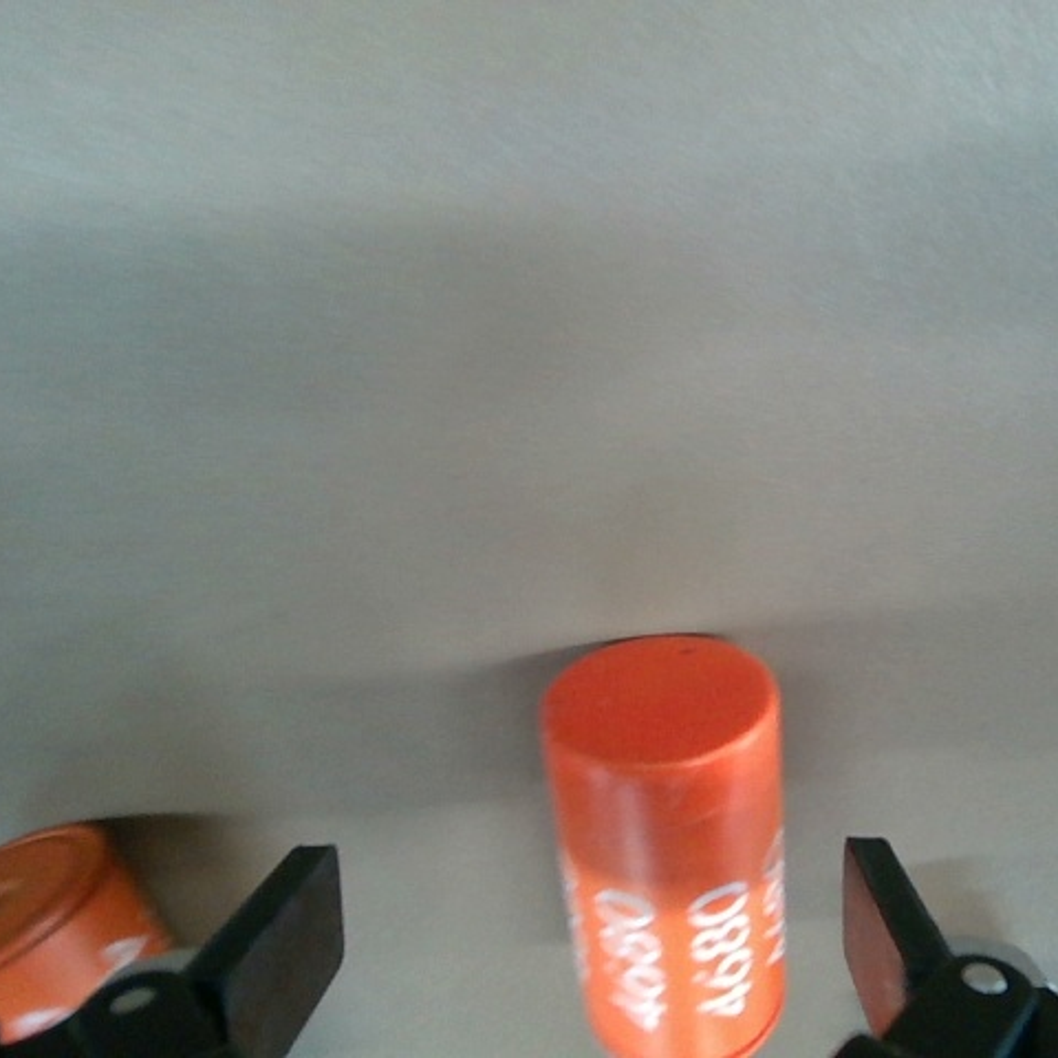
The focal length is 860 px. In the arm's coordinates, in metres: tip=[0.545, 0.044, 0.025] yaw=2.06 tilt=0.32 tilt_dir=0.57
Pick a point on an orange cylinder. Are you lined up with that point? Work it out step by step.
Orange cylinder: pixel (660, 726)
Going straight down, the gripper lands at: (596, 861)
Offset right in the image ≈ 0.012 m
Offset up in the image ≈ 0.027 m
Image right, in the arm's axes = (cos(yaw), sin(yaw)) = (cos(2.06), sin(2.06)) = (-0.470, 0.883)
Image up, in the arm's axes = (-sin(yaw), cos(yaw)) = (-0.883, -0.470)
Move = offset right × image right + offset up × image up = 0.012 × (-0.470, 0.883) + 0.027 × (-0.883, -0.470) = (-0.029, -0.002) m
Goal = tip + move = (0.545, 0.044) + (-0.029, -0.002) = (0.516, 0.042) m
Length of the move = √((-0.029)² + (-0.002)²) = 0.029 m
Lined up (within 0.02 m)? 0.029 ≥ 0.02, so no
